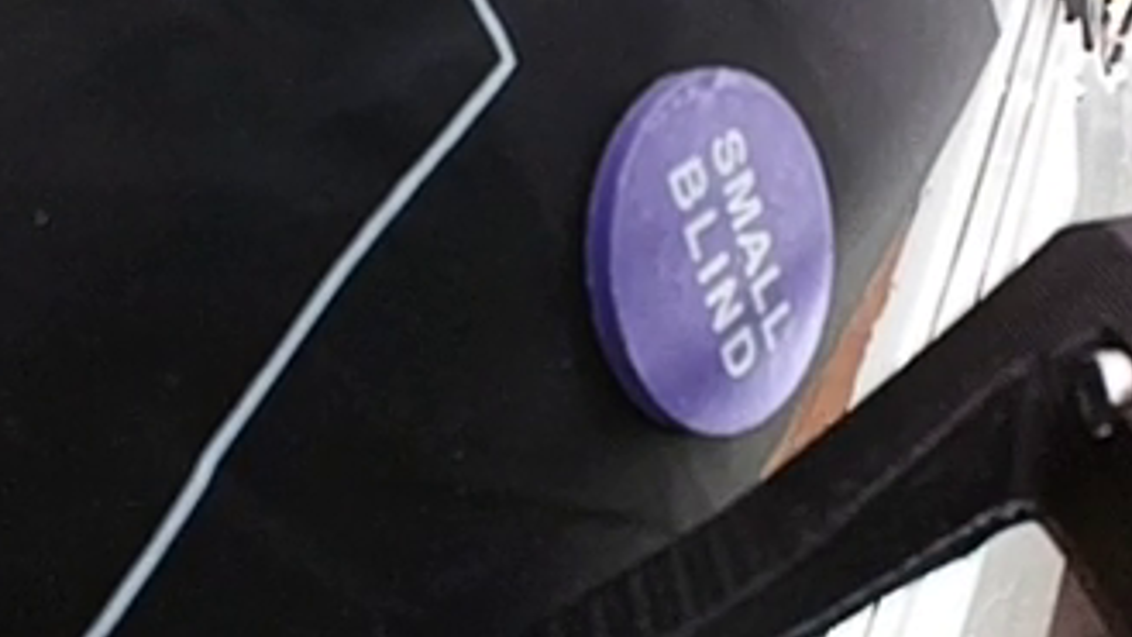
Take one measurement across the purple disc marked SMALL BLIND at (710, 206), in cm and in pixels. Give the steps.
True size ≈ 4.7 cm
Edges: (710, 67), (710, 439)
Size in pixels = 439 − 67 = 372 px
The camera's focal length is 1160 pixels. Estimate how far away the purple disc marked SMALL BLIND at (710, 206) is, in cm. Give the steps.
Depth = focal length × true size ÷ size in pixels = 1160 × 4.7 ÷ 372 = 14.7 cm
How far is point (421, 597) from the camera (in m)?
0.112
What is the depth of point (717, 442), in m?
0.163
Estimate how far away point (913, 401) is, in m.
0.102
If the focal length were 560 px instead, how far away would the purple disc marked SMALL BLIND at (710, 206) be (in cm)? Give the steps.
Depth = focal length × true size ÷ size in pixels = 560 × 4.7 ÷ 372 = 7.1 cm
